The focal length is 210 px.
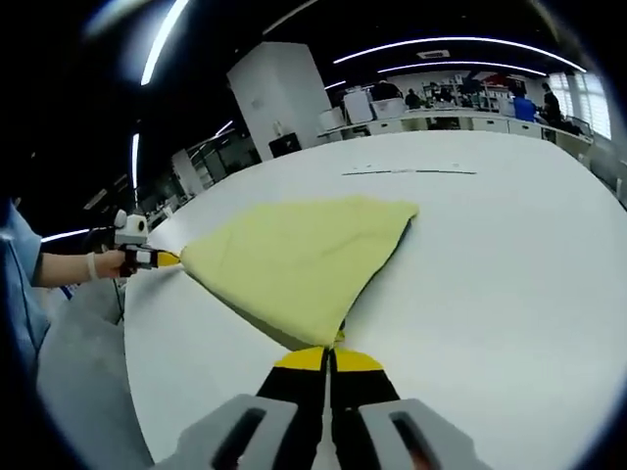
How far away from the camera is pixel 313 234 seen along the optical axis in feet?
0.814

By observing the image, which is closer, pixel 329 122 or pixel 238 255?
pixel 238 255

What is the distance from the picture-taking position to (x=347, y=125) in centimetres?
217.2

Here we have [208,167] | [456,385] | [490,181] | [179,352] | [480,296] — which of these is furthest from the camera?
[208,167]

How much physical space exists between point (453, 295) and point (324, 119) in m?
2.686

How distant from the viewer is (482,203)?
0.672 feet

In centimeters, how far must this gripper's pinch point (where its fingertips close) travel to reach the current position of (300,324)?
3.5

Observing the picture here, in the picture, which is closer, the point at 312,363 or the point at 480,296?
the point at 312,363

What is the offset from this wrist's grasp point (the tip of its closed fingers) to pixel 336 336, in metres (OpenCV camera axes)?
(-0.003, 0.003, 0.004)

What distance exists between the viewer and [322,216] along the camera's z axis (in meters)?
0.280

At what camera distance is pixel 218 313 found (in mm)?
195

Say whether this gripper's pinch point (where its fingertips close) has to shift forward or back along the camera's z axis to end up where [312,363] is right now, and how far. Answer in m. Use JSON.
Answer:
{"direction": "back", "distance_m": 0.041}

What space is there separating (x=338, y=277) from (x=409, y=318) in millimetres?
67

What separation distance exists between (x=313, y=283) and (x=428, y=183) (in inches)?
9.98

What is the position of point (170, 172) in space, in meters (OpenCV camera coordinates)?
(-4.298, -2.183, 4.328)

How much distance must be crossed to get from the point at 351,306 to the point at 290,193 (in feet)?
1.221

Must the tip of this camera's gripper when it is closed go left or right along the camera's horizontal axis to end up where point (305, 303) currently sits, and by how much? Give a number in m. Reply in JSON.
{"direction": "left", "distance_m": 0.026}

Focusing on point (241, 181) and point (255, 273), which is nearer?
point (255, 273)

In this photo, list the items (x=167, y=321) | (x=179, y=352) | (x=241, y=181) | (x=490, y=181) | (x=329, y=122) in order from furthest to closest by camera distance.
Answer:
(x=329, y=122) → (x=241, y=181) → (x=490, y=181) → (x=167, y=321) → (x=179, y=352)

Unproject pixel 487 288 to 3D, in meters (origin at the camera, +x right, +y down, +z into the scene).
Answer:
(0.125, 0.029, 0.120)

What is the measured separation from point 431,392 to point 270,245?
235 millimetres

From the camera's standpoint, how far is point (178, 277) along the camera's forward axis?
0.306 metres

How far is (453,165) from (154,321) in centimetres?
58.6

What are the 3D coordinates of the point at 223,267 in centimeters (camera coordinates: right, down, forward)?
(-13.7, 2.4, 25.9)

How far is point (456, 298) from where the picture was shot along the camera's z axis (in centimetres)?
12.7

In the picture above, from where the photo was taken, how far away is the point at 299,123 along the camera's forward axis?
239.6 centimetres

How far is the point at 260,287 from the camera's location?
20.0 cm
